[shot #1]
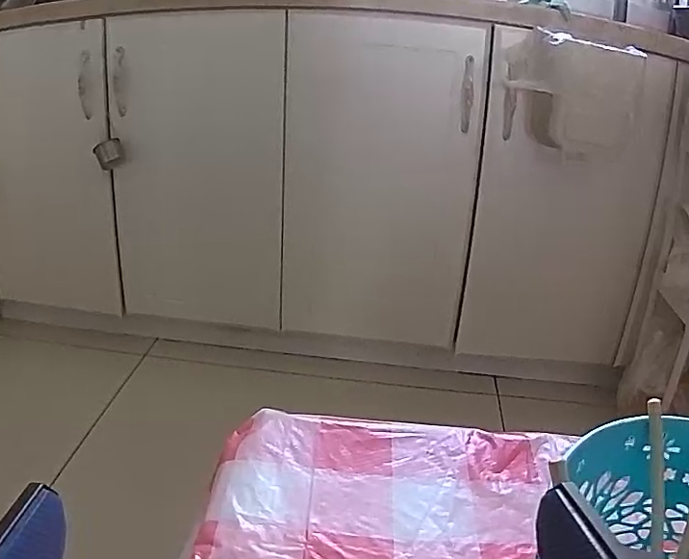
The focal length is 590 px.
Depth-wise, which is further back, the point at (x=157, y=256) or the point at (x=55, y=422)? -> point at (x=157, y=256)
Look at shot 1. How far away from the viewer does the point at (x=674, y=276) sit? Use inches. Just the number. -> 37.8
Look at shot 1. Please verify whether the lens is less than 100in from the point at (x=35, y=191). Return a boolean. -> True
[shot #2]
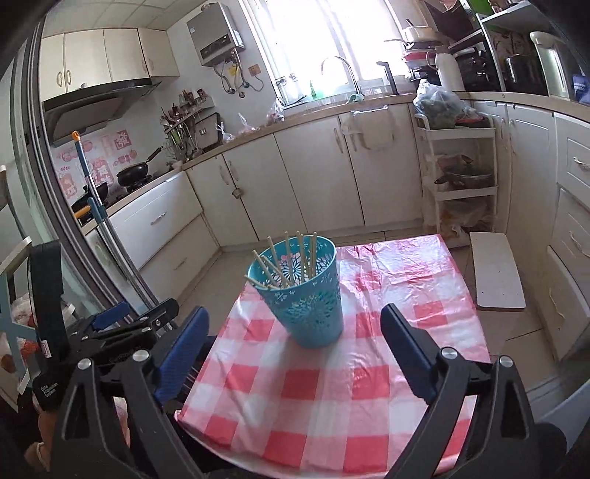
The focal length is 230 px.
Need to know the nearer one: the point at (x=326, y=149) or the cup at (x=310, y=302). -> cup at (x=310, y=302)
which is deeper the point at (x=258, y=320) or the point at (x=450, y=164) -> point at (x=450, y=164)
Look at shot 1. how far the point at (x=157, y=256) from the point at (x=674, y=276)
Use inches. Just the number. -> 40.8
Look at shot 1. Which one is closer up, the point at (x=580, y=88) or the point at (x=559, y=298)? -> point at (x=580, y=88)
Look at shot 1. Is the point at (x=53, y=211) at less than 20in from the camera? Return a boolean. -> False
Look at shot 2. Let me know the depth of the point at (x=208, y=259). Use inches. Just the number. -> 64.3
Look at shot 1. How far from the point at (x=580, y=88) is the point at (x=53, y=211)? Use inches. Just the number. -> 42.8
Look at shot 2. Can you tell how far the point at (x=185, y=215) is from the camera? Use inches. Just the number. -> 55.3
